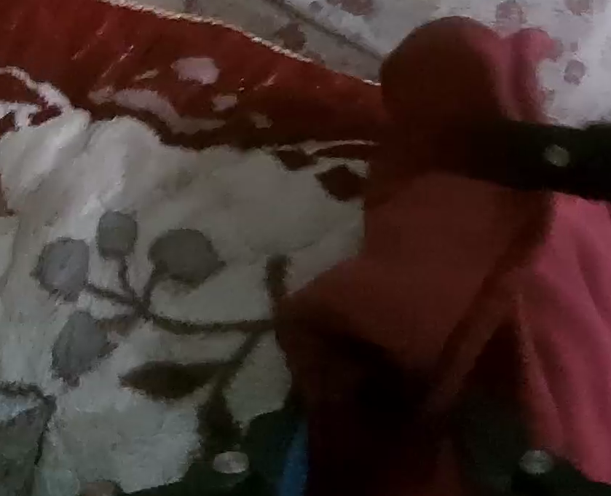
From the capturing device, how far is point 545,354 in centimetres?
13.7

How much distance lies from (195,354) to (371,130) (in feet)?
0.550

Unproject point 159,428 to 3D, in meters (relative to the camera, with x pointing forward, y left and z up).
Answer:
(0.128, 0.048, -0.056)

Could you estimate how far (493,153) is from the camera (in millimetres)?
115

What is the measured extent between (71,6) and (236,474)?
324 mm

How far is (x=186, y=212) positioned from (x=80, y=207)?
0.045 meters

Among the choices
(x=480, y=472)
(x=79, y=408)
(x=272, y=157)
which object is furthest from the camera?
(x=272, y=157)

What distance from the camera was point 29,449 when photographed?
11.1cm

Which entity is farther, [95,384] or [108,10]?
[108,10]

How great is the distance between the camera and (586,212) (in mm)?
211

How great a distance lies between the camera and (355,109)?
0.267 meters

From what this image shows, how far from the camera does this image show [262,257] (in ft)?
0.571

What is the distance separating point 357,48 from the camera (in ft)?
0.964

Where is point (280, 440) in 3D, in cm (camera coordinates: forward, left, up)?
(9.2, 0.7, -4.2)

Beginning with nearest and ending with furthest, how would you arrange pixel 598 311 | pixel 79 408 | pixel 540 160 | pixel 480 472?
pixel 480 472, pixel 540 160, pixel 79 408, pixel 598 311

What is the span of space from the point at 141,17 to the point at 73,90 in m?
0.087

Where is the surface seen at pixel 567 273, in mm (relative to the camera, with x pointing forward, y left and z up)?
(167, -111, -11)

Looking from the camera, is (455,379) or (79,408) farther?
(79,408)

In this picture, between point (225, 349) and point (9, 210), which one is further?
point (9, 210)

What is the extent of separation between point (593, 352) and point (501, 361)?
0.154 ft

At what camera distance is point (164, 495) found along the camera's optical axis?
7.3cm

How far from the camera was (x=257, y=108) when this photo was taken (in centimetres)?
24.2
